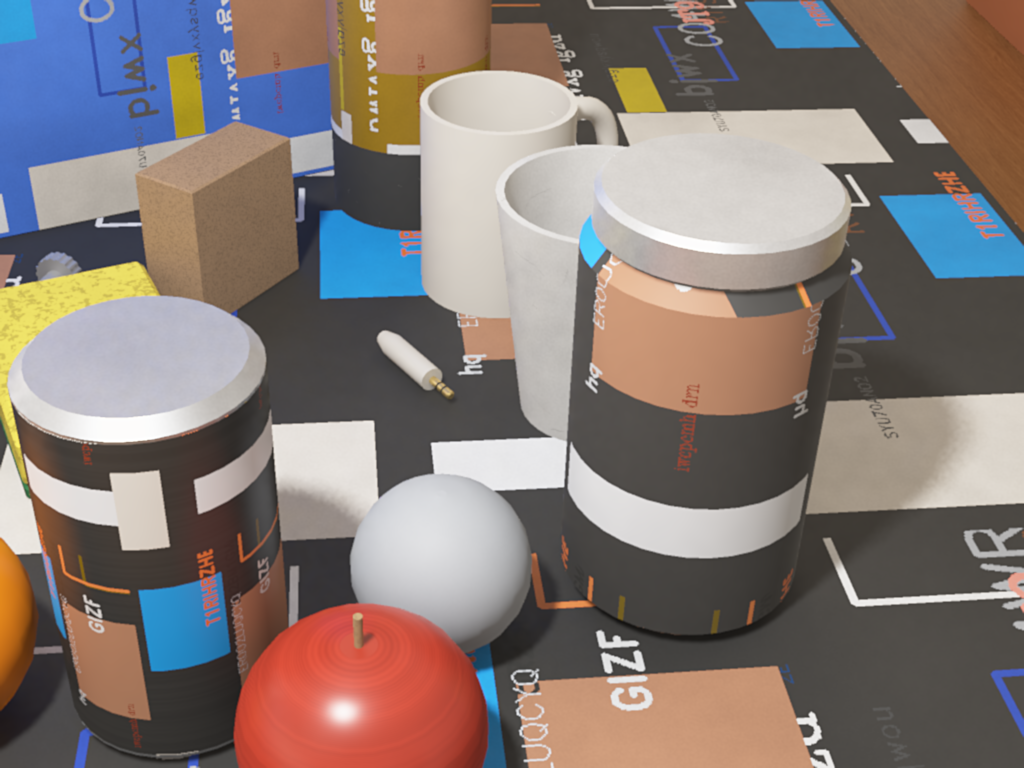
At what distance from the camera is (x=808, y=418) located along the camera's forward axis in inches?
16.80

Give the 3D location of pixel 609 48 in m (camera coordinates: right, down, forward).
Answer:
(0.060, -0.207, 0.886)

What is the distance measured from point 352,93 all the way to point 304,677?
0.36m

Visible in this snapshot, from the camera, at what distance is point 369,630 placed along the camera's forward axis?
37.7cm

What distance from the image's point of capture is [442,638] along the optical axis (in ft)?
1.27

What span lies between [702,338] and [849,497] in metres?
0.16

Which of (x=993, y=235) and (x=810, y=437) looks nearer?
(x=810, y=437)

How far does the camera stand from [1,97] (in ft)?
2.08

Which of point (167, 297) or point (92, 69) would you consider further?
point (92, 69)

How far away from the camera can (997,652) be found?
1.526 ft

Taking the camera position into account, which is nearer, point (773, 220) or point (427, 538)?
point (773, 220)

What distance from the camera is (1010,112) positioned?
8.851ft

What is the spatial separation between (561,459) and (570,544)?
74 millimetres

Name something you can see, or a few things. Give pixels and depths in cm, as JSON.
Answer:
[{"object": "jar", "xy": [700, 377], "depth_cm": 40.3}, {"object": "mug", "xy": [476, 169], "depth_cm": 58.5}]

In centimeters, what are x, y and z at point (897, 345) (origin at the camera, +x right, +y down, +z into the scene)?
(16.5, -1.6, 61.5)

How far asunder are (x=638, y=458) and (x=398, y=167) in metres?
0.28

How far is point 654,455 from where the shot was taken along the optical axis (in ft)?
1.39

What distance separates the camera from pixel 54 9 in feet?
2.05
